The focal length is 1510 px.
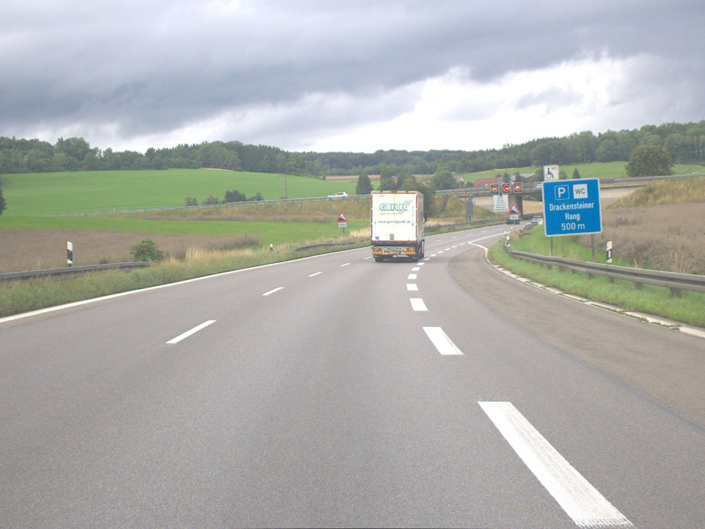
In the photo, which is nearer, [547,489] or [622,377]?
[547,489]

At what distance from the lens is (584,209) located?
6583cm

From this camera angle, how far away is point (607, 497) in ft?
29.6

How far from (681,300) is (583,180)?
1444 inches

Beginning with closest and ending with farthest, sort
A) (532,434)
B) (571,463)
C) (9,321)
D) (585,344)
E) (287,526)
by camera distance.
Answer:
(287,526) → (571,463) → (532,434) → (585,344) → (9,321)

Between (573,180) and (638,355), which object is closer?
(638,355)

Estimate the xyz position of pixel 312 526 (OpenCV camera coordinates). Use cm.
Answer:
(-21, 138, 803)

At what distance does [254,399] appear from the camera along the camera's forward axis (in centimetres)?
1420

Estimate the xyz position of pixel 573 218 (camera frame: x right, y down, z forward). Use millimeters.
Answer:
(9644, -1967, 65907)

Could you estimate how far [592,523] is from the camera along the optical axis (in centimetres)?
818

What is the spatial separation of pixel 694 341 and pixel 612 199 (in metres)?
44.6

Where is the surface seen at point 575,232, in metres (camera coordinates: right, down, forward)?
(9.76, -1.39, 65.99)

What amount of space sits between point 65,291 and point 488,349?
15.2m

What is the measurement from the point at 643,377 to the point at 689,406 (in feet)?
9.24

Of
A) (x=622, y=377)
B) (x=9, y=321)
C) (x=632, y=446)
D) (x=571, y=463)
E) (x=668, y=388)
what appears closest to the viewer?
(x=571, y=463)

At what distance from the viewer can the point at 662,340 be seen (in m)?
22.0

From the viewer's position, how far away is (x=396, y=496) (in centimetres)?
901

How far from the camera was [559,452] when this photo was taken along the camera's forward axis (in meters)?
10.9

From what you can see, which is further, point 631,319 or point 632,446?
point 631,319

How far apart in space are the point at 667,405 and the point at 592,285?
2614 cm

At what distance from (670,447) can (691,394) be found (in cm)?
338

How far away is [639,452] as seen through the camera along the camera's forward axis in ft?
35.7

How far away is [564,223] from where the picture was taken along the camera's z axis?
216ft
